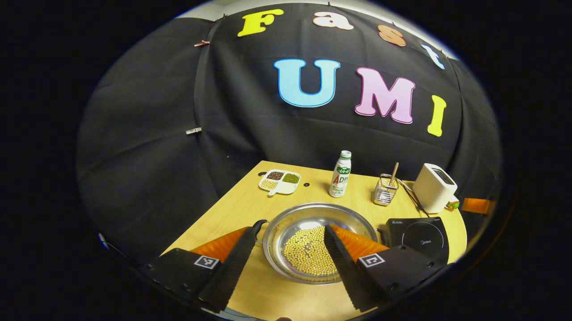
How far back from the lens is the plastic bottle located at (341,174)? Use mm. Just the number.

481

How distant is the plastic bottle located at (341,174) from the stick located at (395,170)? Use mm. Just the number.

258

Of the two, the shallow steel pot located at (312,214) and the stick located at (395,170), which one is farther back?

stick

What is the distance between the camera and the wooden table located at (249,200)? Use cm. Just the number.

51.5

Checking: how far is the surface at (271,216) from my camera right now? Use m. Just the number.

0.445

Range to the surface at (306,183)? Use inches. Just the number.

24.9

